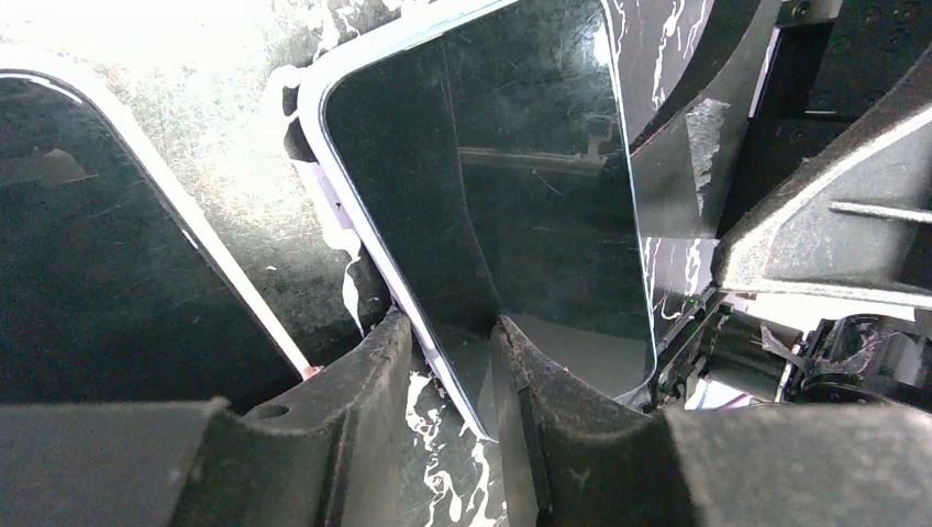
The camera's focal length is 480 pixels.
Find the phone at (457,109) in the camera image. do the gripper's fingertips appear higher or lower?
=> Lower.
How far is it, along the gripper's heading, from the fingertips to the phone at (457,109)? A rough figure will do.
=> Roughly 31 mm.
